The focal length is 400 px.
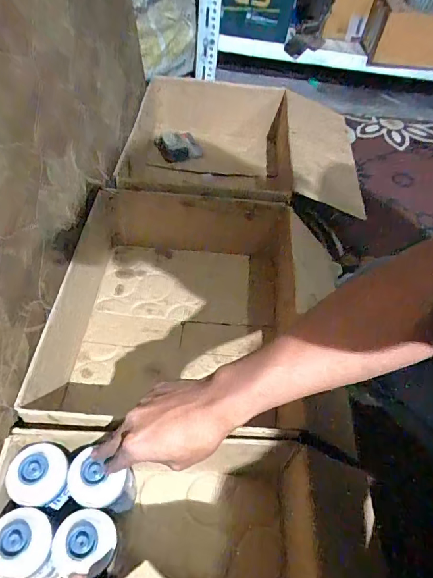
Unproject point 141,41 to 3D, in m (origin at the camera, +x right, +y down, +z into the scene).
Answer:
(-0.199, -0.660, 1.071)

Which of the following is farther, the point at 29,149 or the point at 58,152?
the point at 58,152

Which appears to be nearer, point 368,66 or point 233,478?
point 233,478

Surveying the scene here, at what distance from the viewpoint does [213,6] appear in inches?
40.52

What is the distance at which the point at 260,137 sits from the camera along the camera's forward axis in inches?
39.63

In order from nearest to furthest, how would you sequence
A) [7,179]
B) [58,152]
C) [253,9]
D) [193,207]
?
[7,179] → [58,152] → [193,207] → [253,9]

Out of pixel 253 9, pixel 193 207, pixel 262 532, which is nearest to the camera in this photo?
pixel 262 532

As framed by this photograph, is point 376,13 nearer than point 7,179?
No

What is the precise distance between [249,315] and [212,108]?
538 millimetres

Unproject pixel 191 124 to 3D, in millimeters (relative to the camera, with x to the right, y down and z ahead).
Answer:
(-64, -414, 1013)

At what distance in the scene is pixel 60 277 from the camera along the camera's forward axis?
616 millimetres

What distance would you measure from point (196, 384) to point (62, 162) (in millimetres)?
425

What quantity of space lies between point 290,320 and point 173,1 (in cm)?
89.5

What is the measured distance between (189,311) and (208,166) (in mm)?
435

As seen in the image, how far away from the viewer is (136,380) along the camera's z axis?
649mm

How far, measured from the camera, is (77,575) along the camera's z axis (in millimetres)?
398

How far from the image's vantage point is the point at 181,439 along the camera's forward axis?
36.1cm

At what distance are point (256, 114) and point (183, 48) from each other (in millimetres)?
352

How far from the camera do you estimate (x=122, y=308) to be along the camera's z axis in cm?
73.7

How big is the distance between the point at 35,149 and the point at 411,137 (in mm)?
1029

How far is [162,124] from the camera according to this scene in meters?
1.017

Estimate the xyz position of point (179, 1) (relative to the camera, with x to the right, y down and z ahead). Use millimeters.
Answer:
(-97, -746, 1045)

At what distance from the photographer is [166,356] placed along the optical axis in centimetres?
68.7
